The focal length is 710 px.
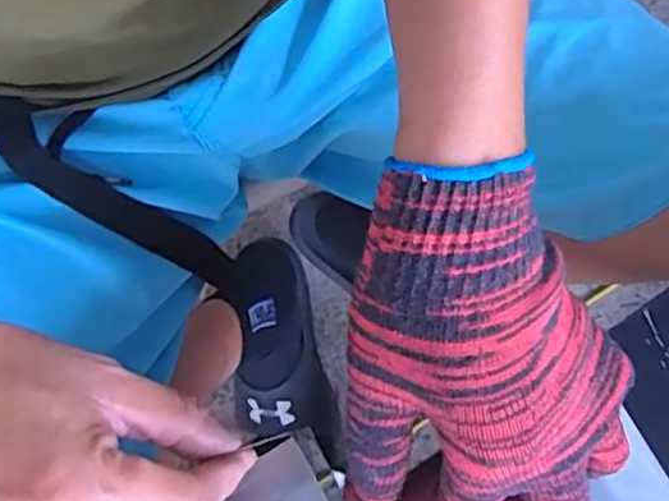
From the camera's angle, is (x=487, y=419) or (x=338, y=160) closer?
(x=487, y=419)

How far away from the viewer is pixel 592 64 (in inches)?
15.08

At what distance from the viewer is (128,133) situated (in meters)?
0.424

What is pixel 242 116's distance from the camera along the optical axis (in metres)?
0.406

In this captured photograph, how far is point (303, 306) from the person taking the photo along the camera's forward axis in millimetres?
888

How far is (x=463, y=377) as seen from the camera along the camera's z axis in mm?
239

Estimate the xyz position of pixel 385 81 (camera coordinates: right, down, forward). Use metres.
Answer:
(0.033, -0.104, 0.423)

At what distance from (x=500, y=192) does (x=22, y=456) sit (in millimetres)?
172

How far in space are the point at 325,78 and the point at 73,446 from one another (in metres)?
0.243

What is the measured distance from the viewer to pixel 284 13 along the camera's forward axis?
40.6 centimetres

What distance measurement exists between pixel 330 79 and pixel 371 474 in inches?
9.11

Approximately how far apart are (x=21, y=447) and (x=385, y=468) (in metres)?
0.121

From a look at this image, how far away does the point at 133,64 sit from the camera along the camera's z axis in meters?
0.389

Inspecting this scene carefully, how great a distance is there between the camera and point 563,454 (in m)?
0.263

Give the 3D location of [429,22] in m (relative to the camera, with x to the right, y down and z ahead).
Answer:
(0.034, -0.082, 0.243)

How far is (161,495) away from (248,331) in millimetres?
506

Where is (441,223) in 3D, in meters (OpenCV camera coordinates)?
(0.037, -0.010, 0.233)

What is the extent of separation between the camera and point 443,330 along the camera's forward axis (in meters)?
0.239

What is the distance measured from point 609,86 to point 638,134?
3.3 cm
